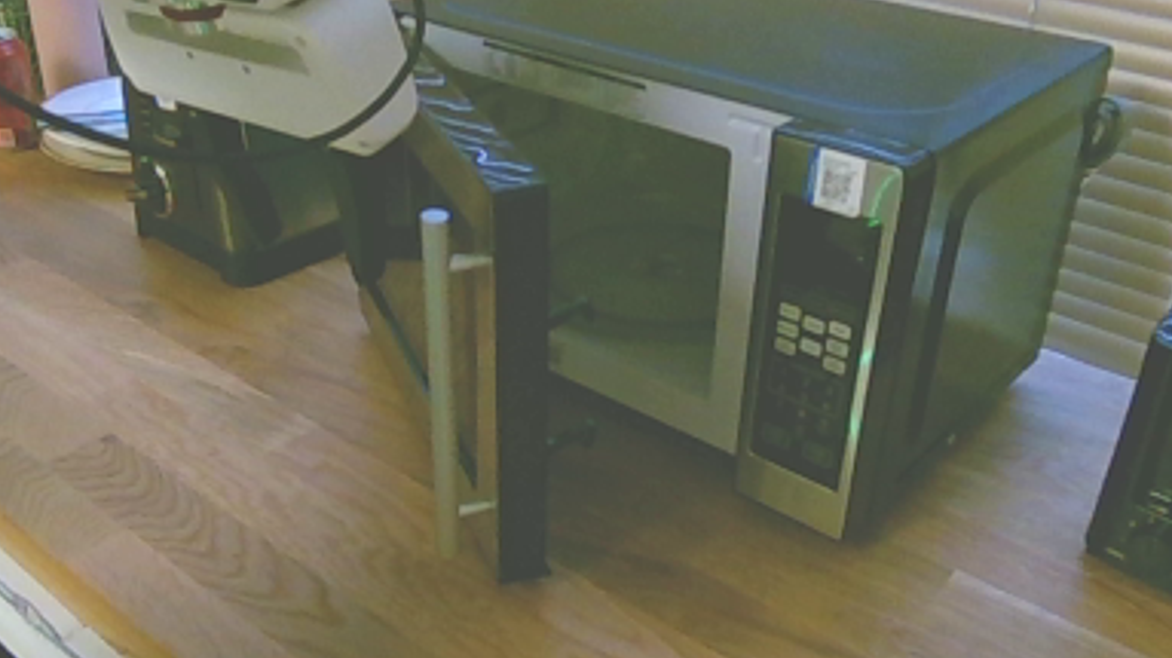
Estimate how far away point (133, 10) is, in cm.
62.1
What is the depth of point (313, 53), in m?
0.527
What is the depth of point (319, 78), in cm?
54.7
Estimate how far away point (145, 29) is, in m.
0.625
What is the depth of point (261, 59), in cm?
56.9
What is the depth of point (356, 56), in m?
0.533
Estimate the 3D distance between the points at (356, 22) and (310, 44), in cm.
2.3
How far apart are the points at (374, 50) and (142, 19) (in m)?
0.157
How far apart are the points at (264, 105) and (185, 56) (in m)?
0.057
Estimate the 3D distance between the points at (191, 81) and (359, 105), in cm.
13.0
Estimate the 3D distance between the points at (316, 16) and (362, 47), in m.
0.025
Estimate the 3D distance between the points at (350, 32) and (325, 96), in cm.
3.6
